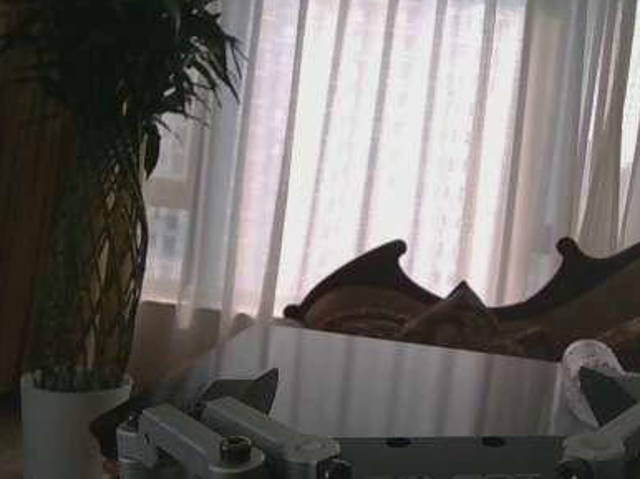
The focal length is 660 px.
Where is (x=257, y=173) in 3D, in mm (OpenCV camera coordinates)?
(-255, -280, 2796)

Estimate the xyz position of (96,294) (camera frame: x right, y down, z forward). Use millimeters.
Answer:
(-720, 178, 2232)

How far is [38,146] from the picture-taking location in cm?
273.4

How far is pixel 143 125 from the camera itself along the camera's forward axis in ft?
7.043

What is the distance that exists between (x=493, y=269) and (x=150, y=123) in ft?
4.728

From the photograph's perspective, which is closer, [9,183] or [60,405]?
[60,405]

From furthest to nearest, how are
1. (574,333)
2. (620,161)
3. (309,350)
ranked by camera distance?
(620,161) > (574,333) > (309,350)

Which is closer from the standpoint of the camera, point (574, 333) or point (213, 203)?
point (574, 333)

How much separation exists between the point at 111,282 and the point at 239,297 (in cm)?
66.7

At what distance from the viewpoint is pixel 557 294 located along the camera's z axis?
6.719 feet

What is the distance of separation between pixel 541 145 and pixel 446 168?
402 millimetres

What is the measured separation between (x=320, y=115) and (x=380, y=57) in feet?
1.135

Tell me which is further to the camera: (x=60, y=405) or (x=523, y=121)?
(x=523, y=121)

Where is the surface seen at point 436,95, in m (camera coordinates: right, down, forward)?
(0.486, -0.599, 2.669)

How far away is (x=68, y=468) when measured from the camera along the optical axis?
2069mm

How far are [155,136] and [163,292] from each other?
87.9 cm

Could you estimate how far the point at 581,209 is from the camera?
8.528ft

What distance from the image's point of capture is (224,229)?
2.831 meters

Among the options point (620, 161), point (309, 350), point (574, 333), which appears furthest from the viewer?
point (620, 161)

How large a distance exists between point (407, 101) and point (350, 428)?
2.303 metres

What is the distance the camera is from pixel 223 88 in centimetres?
279.7

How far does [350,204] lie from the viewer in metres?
2.742

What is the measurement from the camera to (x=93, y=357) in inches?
88.06
